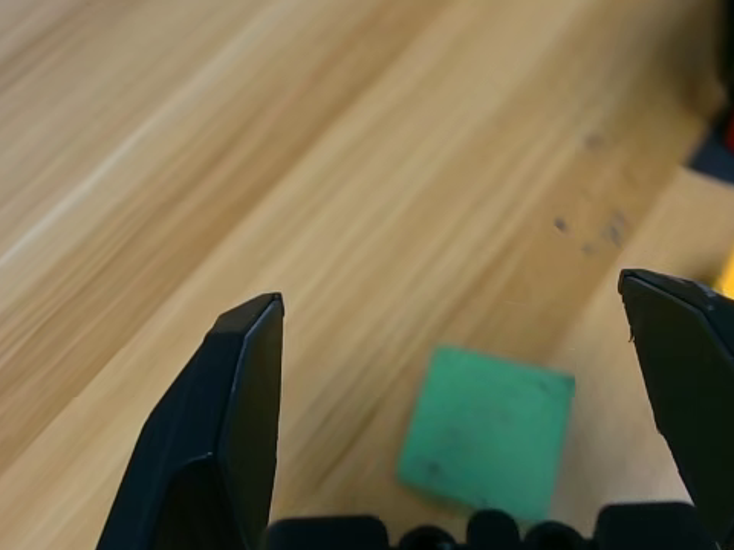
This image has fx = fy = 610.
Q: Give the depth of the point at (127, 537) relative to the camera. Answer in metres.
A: 0.067 metres
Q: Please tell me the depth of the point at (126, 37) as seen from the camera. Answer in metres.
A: 0.318 metres
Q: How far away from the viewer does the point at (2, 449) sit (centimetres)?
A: 22.0 centimetres
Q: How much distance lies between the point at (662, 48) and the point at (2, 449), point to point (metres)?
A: 0.315 metres
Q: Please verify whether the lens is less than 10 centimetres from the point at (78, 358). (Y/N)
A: N
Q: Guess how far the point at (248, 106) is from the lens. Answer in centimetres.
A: 28.2 centimetres
